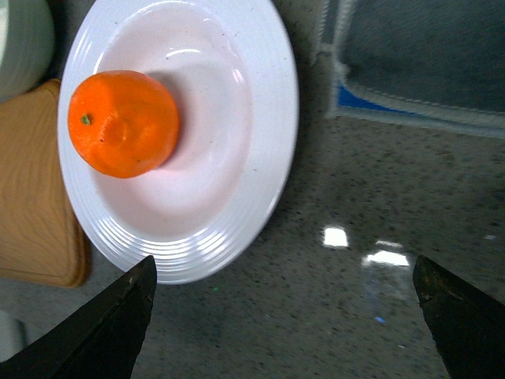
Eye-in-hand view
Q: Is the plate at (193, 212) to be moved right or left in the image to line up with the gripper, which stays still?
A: right
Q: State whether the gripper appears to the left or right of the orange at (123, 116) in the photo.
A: right
